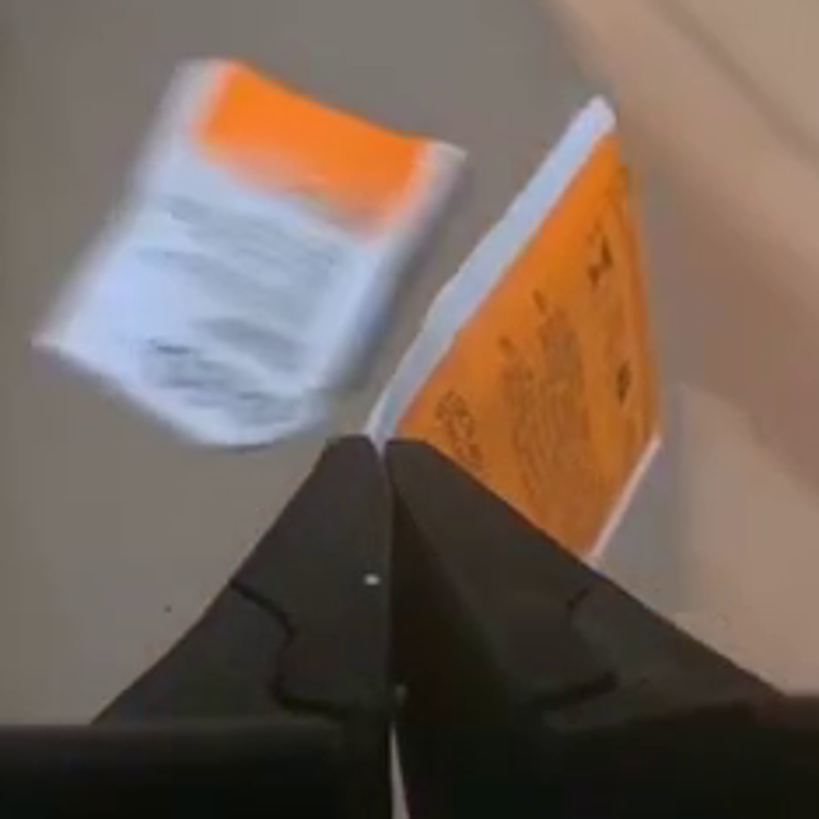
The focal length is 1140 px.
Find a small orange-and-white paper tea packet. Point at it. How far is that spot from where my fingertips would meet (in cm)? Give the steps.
Where the fingertips would meet: pixel (383, 490), depth: about 10.9 cm
Small orange-and-white paper tea packet: pixel (218, 313), depth: about 25.0 cm
Forward = object depth - fingertip depth = 25.0 - 10.9 = 14.1 cm
Right of the fingertips: about -2.3 cm
Down from the fingertips: about -1.5 cm
Straight-line distance = sqrt(forward^2 + right^2 + down^2) = sqrt(14.1^2 + (-2.3)^2 + (-1.5)^2) = 14.4 cm
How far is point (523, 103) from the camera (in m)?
0.246
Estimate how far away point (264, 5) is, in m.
0.270
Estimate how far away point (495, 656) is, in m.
0.067
